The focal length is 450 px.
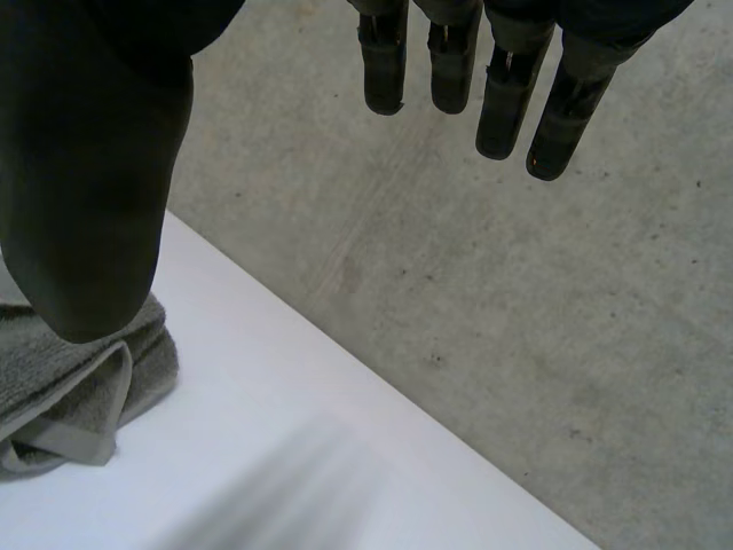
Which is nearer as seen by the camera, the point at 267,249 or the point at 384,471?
the point at 384,471

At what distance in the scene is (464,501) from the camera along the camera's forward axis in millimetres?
516

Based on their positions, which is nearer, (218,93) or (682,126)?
(682,126)

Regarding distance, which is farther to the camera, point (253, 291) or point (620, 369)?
point (253, 291)

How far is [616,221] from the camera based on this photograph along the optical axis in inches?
22.15

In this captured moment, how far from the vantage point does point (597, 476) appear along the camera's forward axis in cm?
58.9

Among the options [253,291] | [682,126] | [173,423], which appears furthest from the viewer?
[253,291]

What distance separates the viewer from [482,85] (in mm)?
608

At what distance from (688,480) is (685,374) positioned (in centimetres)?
13.3

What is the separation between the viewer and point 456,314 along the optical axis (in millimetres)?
642

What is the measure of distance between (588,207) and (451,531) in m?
0.415

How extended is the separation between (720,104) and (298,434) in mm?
609

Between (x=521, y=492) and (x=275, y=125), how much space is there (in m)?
0.653

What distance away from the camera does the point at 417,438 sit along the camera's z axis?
590 mm

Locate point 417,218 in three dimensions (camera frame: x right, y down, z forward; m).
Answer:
(0.079, -0.076, 0.653)

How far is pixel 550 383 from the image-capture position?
60.3 cm

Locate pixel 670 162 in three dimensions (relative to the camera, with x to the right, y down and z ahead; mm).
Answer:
(371, -131, 538)

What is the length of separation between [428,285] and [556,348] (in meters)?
0.189

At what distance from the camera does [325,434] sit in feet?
1.675

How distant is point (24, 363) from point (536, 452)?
591mm

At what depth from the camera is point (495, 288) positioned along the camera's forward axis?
0.621m

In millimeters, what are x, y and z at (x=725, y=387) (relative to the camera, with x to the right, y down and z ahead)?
(433, 139, 532)

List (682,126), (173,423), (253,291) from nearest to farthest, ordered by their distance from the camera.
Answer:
(173,423), (682,126), (253,291)
